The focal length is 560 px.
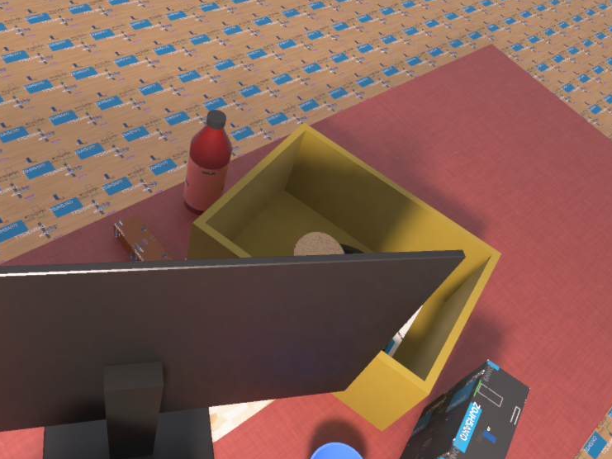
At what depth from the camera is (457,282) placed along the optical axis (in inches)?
39.16

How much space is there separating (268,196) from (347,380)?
0.404m

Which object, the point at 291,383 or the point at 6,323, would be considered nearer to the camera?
the point at 6,323

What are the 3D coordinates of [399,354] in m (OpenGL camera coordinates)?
(0.159, -0.213, -0.950)

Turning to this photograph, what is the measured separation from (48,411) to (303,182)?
1.960 ft

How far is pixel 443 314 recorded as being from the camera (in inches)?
38.46

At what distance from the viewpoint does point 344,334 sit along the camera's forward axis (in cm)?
60.0

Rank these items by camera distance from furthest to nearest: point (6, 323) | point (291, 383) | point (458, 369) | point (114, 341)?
point (458, 369) → point (291, 383) → point (114, 341) → point (6, 323)

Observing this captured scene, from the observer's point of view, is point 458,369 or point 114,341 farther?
point 458,369

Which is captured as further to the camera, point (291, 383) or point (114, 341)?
point (291, 383)

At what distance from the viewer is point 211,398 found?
2.255ft

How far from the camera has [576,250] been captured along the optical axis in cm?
121.8

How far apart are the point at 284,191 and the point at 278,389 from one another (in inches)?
18.75

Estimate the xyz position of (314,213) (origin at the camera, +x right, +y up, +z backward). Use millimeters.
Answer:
(16, 31, -1082)

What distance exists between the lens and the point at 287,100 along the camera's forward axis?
224.6cm

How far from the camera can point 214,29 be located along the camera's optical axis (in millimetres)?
2389

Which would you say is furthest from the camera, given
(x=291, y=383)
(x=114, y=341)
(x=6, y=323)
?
(x=291, y=383)

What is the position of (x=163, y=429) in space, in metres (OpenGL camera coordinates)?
(-0.199, -0.280, -0.775)

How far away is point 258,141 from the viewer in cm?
207.1

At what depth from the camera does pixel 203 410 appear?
805 mm

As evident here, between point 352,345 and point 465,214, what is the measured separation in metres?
0.653

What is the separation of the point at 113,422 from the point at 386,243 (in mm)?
588

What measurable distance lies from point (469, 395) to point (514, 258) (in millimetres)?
506
